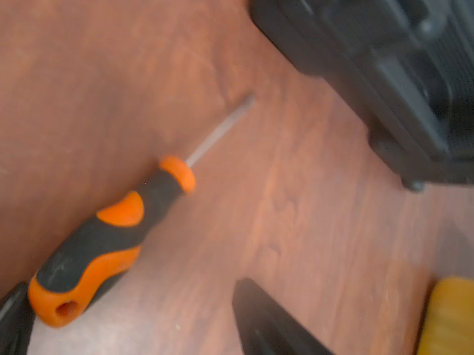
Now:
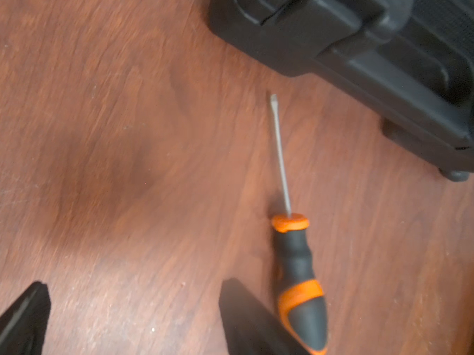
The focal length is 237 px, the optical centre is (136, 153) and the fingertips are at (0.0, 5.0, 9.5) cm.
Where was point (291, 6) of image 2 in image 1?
out of view
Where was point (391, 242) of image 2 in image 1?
[370, 243]
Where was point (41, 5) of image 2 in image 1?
out of view
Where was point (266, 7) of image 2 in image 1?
out of view
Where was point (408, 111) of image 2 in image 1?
[408, 120]
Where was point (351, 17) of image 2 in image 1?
[403, 17]
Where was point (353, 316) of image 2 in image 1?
[341, 311]
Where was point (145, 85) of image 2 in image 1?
[190, 58]
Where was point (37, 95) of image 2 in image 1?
[79, 44]
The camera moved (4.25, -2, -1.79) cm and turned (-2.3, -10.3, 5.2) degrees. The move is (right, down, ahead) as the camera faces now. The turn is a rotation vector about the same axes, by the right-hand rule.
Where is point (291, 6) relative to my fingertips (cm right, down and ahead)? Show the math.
Same point in image 1: out of view, so can't triangulate
Estimated depth ≈ 10.4 cm
Right of the camera ≈ 6.8 cm
Down from the camera ≈ -6.1 cm
From the fingertips = (right, down, depth) - fingertips = (6.8, -6.1, 10.4) - (0.0, 5.0, 9.5) = (6.8, -11.1, 0.9) cm
If I closed now, would that point be between the fingertips? no
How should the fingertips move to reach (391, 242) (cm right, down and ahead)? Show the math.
Same point in image 1: (370, 243)
Lens distortion: small
With the camera's turn undone = (370, 243) rotated by (2.3, 10.3, -5.2) degrees = (478, 224)
Shift in x = 478 - 391 = 87 px
Pixels from centre = 478 - 136 = 342 px
Depth = (focal length × move right - pixels from centre × move ahead) / shift = (237 × 4.25 - 342 × (-1.79)) / 87 = (1007.25 - (-612.18)) / 87 = 1619.43 / 87 = 18.6 cm
Right of the camera ≈ 20.1 cm
Down from the camera ≈ 6.5 cm
From the fingertips = (right, down, depth) - fingertips = (20.1, 6.5, 18.6) - (0.0, 5.0, 9.5) = (20.1, 1.5, 9.1) cm
If I closed now, would that point be between the fingertips? no
